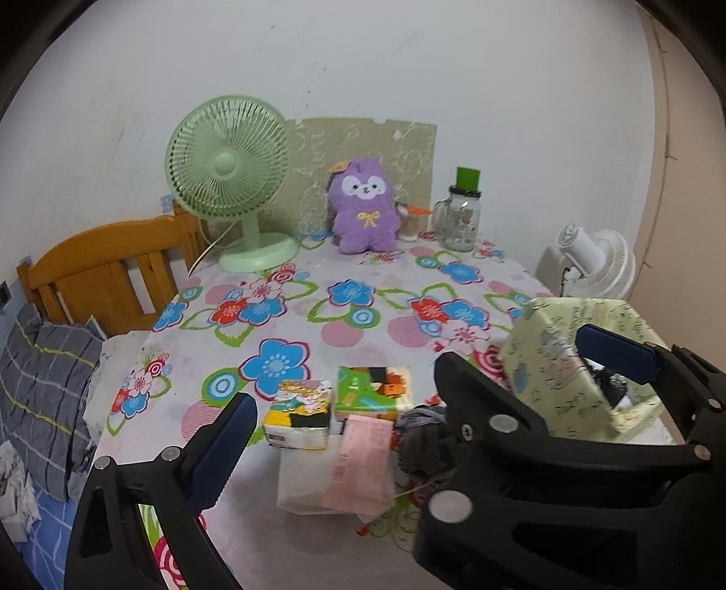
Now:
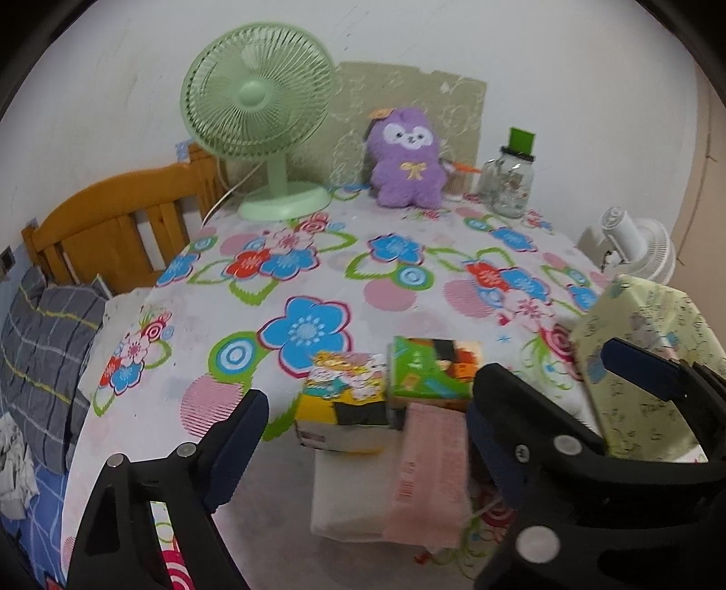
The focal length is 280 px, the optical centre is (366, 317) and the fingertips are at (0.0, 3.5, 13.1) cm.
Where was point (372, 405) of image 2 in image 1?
[317, 415]
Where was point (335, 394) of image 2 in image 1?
[292, 408]
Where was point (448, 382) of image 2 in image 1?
[378, 399]
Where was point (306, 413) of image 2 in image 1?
[271, 421]
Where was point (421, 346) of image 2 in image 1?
[359, 372]
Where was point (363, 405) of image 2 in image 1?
[311, 415]
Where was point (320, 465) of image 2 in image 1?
[283, 460]
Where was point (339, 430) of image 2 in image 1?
[294, 432]
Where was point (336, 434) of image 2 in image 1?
[291, 435]
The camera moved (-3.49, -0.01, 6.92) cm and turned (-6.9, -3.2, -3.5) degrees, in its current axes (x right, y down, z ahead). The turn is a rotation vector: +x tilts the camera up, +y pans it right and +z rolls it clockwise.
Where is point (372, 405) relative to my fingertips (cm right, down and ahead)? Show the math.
Match in image 1: (317, 415)
Lens distortion: too large to triangulate
Estimated depth ≈ 15.5 cm
Right of the camera ≈ 0.4 cm
Down from the camera ≈ 5.1 cm
From the fingertips = (right, down, depth) - fingertips = (0.4, 5.1, 15.5) - (0.0, 3.5, 13.1) = (0.4, 1.6, 2.4) cm
Between the fingers? no
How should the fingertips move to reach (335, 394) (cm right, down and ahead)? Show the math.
Match in image 1: (292, 408)
Lens distortion: too large to triangulate
Estimated depth ≈ 16.1 cm
Right of the camera ≈ -1.8 cm
Down from the camera ≈ 4.6 cm
From the fingertips = (right, down, depth) - fingertips = (-1.8, 4.6, 16.1) - (0.0, 3.5, 13.1) = (-1.8, 1.1, 3.0) cm
Between the fingers? no
